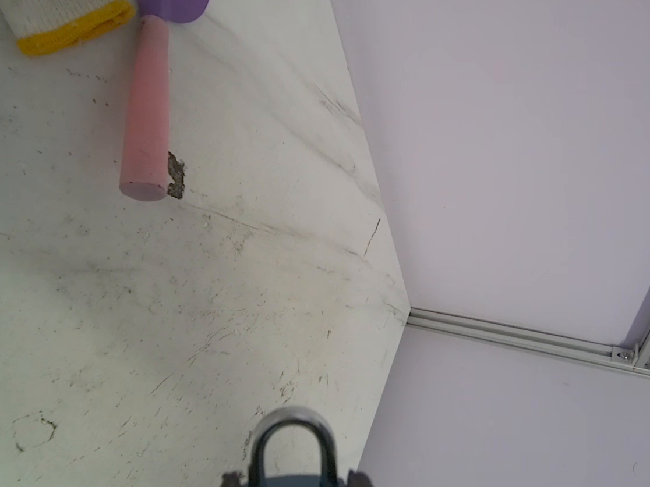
range to pixel column 508, row 260 - 65 centimetres
closest to lens, pixel column 304, row 310 or pixel column 272, row 220 - Pixel column 272, row 220
Distance (pixel column 492, row 430, pixel column 603, row 108) - 51 centimetres
pixel column 452, row 171/pixel column 603, row 108 closer to camera - Pixel column 603, row 108
d(pixel column 272, row 220, pixel column 304, row 310) - 12 centimetres
